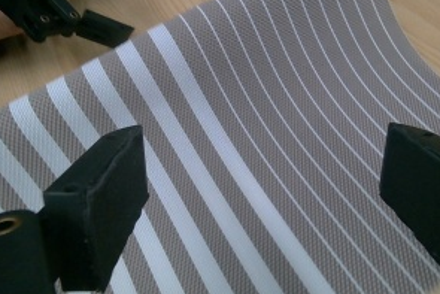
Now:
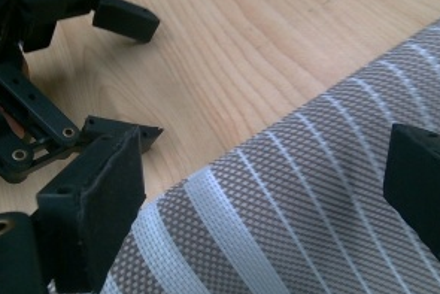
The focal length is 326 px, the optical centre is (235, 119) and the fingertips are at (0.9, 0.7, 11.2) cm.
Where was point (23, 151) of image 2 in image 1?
[46, 17]
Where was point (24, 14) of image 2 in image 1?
out of view
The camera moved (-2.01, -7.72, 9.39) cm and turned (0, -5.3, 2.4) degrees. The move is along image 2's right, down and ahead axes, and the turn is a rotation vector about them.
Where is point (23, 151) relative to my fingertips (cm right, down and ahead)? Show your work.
In image 1: (46, 17)
Lens distortion: small
With the camera's turn undone = (46, 17) rotated by (0, 5.3, -2.4) degrees = (81, 29)
Shift in y = 29 - 151 = -122 px
Pixels from centre = 29 - 119 = -90 px
Depth = (focal length × move down - pixels from centre × move ahead) / shift = (326 × (-7.72) - (-90) × 9.39) / (-122) = (-2516.72 - (-845.1)) / (-122) = -1671.62 / (-122) = 13.7 cm
Right of the camera = (x - centre x) × depth / focal length = (23 - 235) × 13.7 / 326 = -8.9 cm
Down from the camera = (y - centre y) × depth / focal length = (151 - 119) × 13.7 / 326 = 1.3 cm
From the fingertips = (right, down, depth) - fingertips = (-8.9, 1.3, 13.7) - (0.9, 0.7, 11.2) = (-9.8, 0.6, 2.5) cm
Between the fingers? no
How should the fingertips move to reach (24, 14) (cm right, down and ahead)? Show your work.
In image 1: out of view, so can't triangulate
Depth by eye ≈ 17.0 cm
Right of the camera = (x - centre x) × depth / focal length = (24 - 235) × 17.0 / 326 = -11.0 cm
Down from the camera = (y - centre y) × depth / focal length = (14 - 119) × 17.0 / 326 = -5.5 cm
From the fingertips = (right, down, depth) - fingertips = (-11.0, -5.5, 17.0) - (0.9, 0.7, 11.2) = (-11.9, -6.2, 5.8) cm
Between the fingers? no
